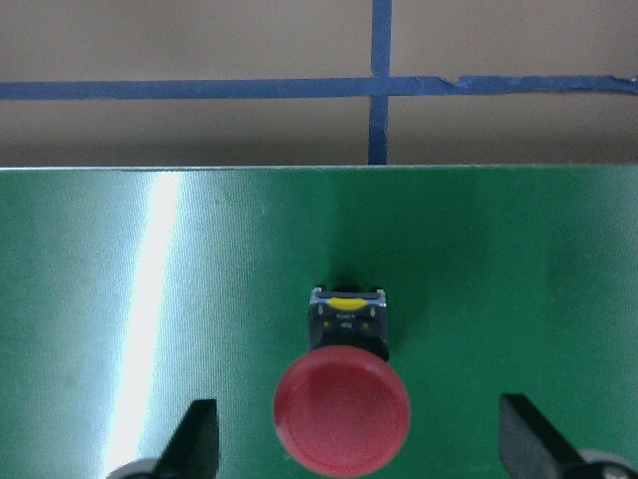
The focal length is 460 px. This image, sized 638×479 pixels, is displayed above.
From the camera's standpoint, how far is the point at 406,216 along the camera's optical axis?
190 millimetres

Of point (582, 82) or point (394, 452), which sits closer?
point (394, 452)

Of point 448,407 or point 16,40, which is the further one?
point 16,40

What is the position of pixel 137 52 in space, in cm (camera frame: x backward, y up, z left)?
(-25.8, 10.4, 10.3)

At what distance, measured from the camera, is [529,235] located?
188 millimetres

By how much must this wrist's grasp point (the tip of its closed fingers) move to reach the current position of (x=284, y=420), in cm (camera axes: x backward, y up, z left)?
(-0.1, -0.5, 2.4)

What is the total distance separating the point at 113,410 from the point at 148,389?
0.020 metres

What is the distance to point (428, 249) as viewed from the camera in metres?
0.192

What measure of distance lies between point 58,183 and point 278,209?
0.096 meters

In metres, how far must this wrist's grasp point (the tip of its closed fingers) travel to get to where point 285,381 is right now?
0.026

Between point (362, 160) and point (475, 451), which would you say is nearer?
point (475, 451)

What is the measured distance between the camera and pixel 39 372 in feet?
0.699

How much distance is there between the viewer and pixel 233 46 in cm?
25.3

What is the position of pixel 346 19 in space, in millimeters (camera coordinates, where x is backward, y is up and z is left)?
(-247, 117, -13)

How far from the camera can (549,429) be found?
0.120 m

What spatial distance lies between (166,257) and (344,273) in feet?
0.253

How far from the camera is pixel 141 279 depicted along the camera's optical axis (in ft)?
0.667

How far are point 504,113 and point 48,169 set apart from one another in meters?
0.224

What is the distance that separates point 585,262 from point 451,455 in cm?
10.0

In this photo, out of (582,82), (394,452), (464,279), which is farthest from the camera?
(582,82)

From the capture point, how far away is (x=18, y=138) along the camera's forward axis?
0.887 ft

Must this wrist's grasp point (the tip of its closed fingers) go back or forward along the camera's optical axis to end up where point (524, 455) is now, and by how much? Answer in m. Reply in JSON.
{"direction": "back", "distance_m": 0.034}

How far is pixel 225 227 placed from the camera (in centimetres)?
19.7

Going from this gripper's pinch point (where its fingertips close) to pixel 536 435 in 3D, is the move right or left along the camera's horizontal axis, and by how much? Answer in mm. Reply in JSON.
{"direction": "right", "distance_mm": 44}

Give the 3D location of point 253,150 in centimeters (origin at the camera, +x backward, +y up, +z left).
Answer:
(-26.1, 5.0, 3.8)

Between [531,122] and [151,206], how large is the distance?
197 millimetres

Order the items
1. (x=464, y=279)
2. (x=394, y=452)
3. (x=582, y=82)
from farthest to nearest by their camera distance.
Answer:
(x=582, y=82) > (x=464, y=279) > (x=394, y=452)
